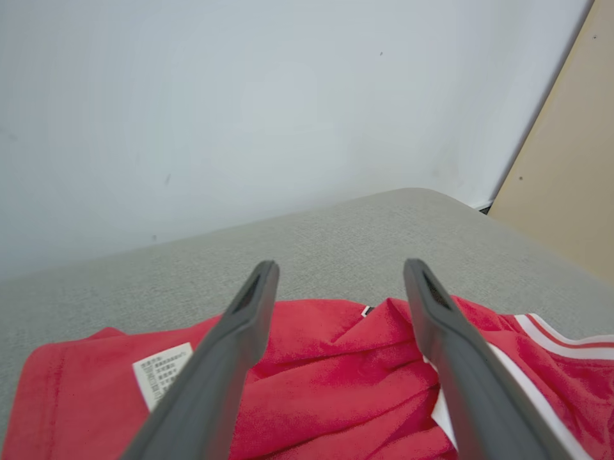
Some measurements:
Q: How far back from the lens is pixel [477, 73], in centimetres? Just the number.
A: 75.5
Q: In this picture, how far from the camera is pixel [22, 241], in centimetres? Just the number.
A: 39.2
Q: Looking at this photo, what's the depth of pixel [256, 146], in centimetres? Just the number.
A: 51.3
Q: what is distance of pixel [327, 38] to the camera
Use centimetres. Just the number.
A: 48.0
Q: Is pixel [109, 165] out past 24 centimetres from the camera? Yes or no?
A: Yes.
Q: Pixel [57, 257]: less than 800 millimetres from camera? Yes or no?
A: Yes.
